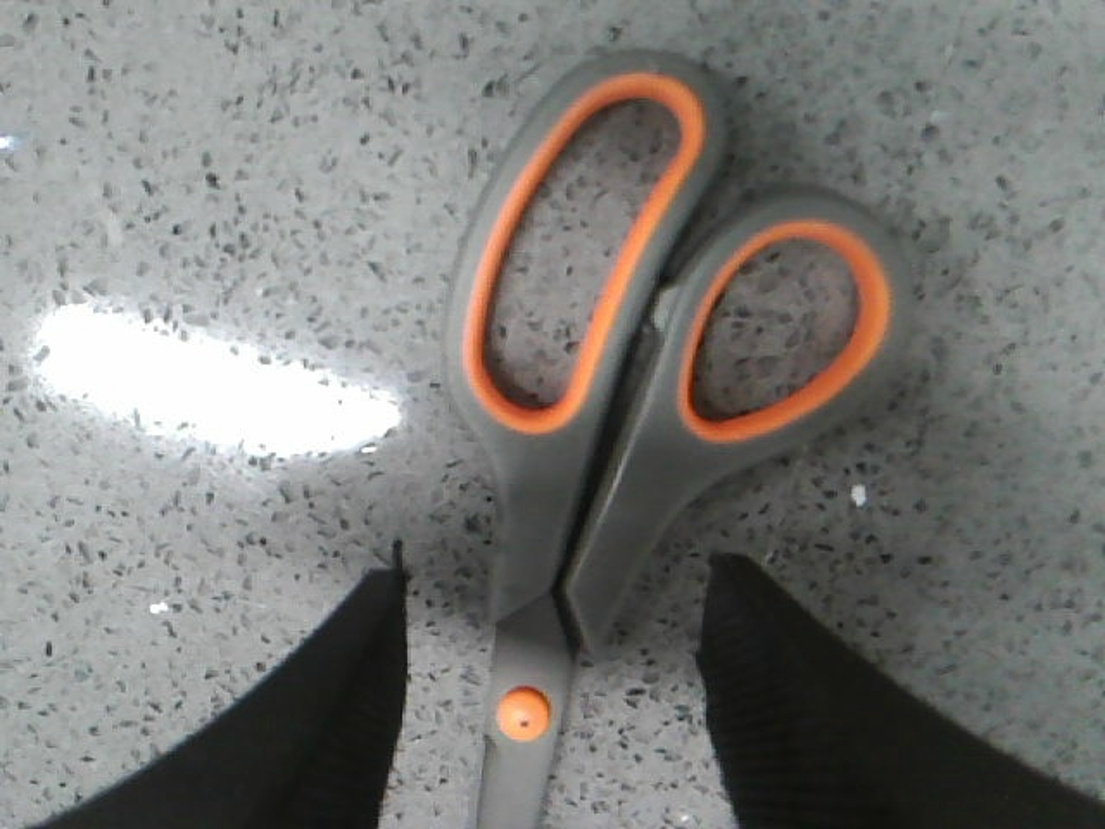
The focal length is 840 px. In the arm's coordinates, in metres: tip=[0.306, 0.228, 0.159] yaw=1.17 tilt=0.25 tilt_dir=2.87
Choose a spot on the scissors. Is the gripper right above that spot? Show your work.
Scissors: at (570, 553)
Where the gripper would land: (568, 550)
Gap right in the picture ≈ 0.001 m
Gap up in the picture ≈ -0.002 m
Picture right, in the arm's axes = (cos(yaw), sin(yaw)) = (cos(1.17), sin(1.17)) = (0.390, 0.921)
Picture up, in the arm's axes = (-sin(yaw), cos(yaw)) = (-0.921, 0.390)
Move = gap right · picture right + gap up · picture up = 0.001 · (0.390, 0.921) + (-0.002) · (-0.921, 0.390) = (0.002, 0.000) m
Target = tip + move = (0.306, 0.228) + (0.002, 0.000) = (0.308, 0.228) m
Length of the move = √(0.002² + 0.000²) = 0.002 m
Lined up (within 0.02 m)? 0.002 < 0.02, so yes
